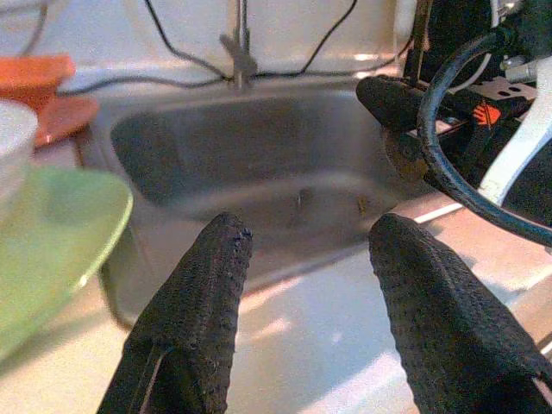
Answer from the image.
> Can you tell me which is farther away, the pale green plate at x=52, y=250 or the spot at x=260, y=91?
the spot at x=260, y=91
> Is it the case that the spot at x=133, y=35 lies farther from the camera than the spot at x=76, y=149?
yes
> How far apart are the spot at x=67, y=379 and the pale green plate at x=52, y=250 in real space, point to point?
roughly 8.4 centimetres
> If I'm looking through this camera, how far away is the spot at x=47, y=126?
roughly 33.1 centimetres
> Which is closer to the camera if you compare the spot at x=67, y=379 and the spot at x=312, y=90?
the spot at x=67, y=379
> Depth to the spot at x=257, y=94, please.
roughly 55.4 centimetres
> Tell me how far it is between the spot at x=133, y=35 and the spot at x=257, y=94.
roughly 19.6 centimetres
